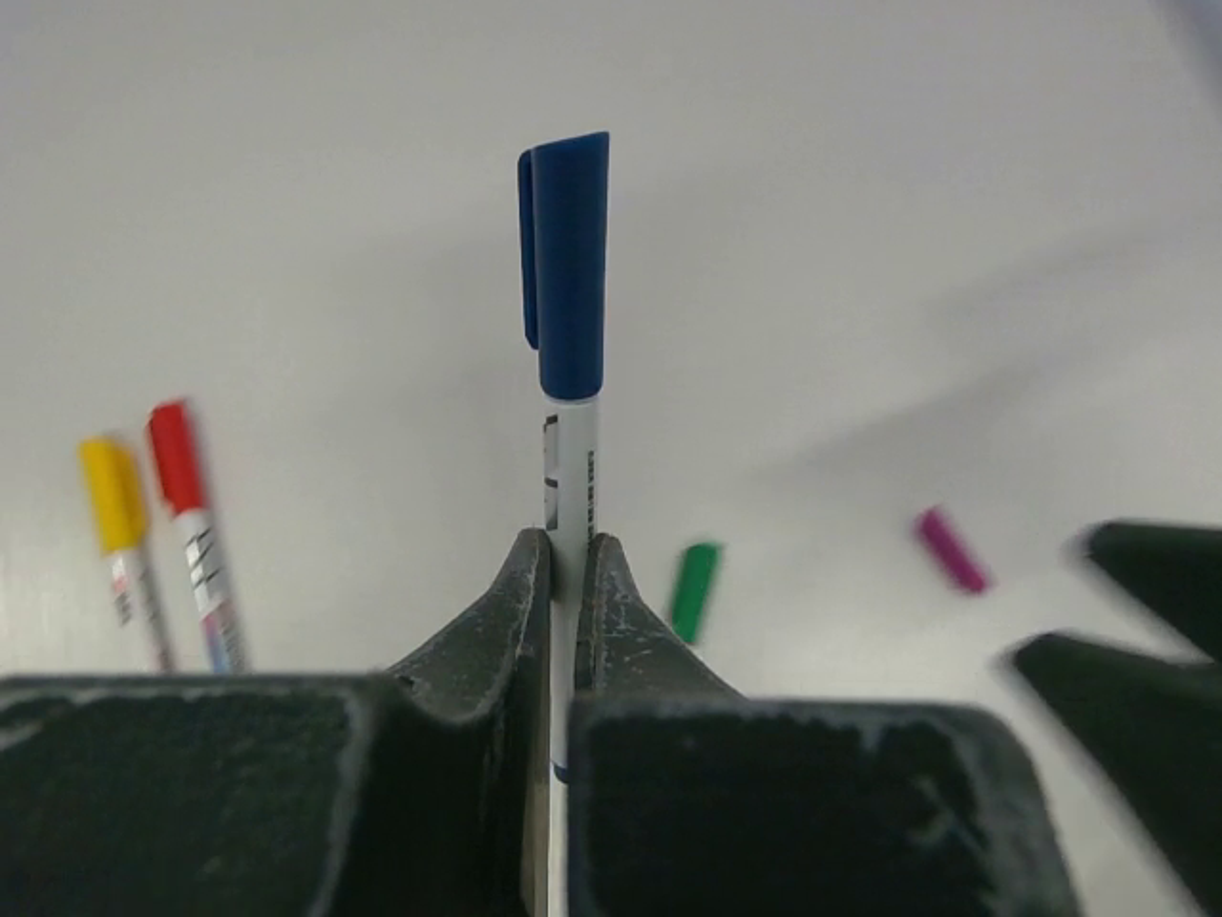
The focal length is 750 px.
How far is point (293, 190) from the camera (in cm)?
31.5
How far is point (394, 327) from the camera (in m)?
0.306
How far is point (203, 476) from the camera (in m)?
0.270
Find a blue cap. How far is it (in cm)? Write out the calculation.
Location: (562, 176)
Edges: (563, 140), (563, 400)
Apparent size = 400 − 140 = 260 px
Physical size ≈ 3.9 cm
Depth = focal length × physical size / apparent size = 750 × 3.9 / 260 = 11.2 cm
